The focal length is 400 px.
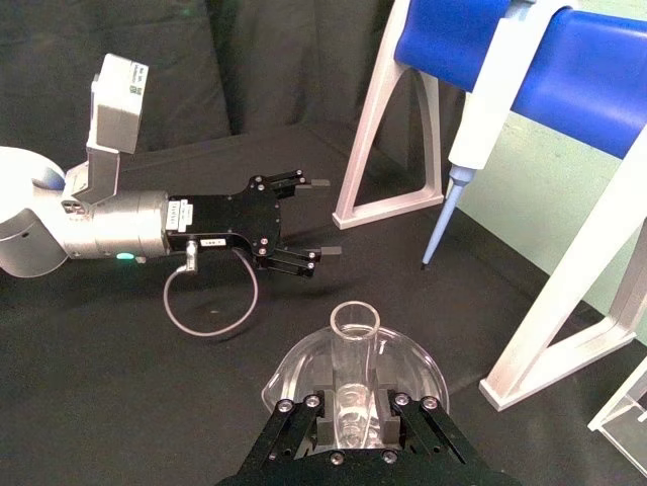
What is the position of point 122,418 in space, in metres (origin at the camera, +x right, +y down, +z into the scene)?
(-0.164, 0.143, 0.323)

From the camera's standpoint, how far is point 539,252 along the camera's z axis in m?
0.81

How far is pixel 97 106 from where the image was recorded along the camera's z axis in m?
0.22

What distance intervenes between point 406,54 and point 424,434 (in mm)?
373

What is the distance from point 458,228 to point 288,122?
43.1 cm

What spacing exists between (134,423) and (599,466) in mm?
361

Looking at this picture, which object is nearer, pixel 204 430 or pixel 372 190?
pixel 204 430

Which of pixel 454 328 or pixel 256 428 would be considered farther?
pixel 454 328

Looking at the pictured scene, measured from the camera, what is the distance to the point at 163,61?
63.0cm

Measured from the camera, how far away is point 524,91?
0.29 meters

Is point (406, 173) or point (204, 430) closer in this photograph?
point (204, 430)

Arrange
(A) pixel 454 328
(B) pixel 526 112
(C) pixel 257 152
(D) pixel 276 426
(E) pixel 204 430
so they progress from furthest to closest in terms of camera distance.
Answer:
(C) pixel 257 152 → (A) pixel 454 328 → (E) pixel 204 430 → (B) pixel 526 112 → (D) pixel 276 426

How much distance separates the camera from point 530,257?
0.83m

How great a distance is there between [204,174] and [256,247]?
0.36 meters

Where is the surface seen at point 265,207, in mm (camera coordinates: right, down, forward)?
(-51, -33, 357)

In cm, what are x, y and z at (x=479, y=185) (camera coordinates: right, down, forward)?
(35.9, -13.3, 90.7)

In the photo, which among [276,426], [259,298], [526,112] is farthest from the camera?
[259,298]

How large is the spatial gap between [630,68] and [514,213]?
2.141ft

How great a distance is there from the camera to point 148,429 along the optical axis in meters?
0.32

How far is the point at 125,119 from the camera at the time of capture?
22.5 centimetres

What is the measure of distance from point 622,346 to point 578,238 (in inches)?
7.79

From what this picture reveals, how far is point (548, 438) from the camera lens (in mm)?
311

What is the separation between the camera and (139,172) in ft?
2.14
